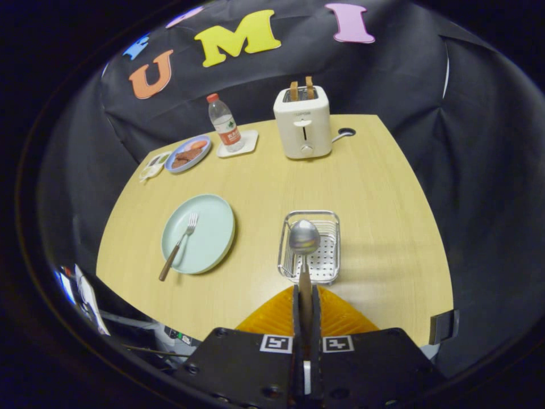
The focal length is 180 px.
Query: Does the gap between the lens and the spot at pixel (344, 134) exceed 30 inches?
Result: No.
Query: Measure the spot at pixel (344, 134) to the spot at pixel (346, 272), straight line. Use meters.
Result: The distance is about 0.440 meters.
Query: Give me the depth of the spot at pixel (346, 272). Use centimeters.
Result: The depth is 25.9 centimeters.
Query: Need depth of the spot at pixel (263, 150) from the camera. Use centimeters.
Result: Around 53.1 centimeters.
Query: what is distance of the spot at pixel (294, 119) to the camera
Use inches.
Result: The depth is 13.7 inches.
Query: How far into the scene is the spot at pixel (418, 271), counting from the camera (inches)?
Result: Estimated at 8.4 inches.
